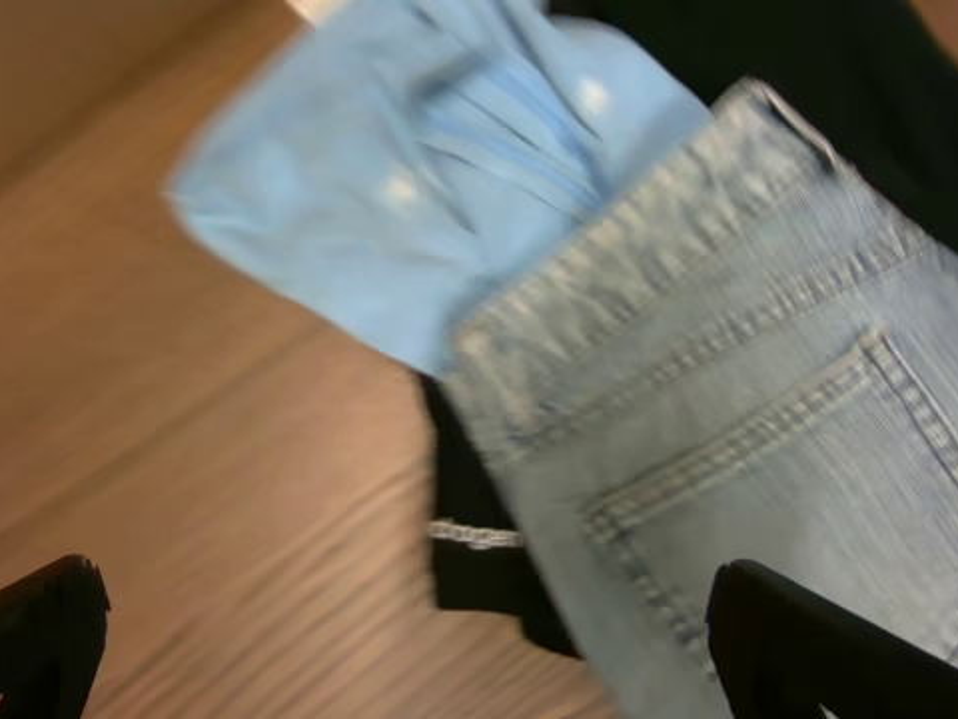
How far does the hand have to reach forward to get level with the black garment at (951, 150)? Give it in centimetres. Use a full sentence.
Only counting the approach direction, the black garment at (951, 150) is forward of the fingertip plane by 21.6 centimetres.
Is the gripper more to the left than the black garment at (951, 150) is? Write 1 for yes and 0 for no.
1
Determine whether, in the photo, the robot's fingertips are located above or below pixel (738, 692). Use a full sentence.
The robot's fingertips appear above pixel (738, 692) in the photo.
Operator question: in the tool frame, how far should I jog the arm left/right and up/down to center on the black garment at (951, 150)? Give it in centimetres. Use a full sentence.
The alignment correction needed for the black garment at (951, 150) in gripper coordinates is 23.2 centimetres right and 3.8 centimetres up.
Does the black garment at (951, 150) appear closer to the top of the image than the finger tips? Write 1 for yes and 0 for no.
1.
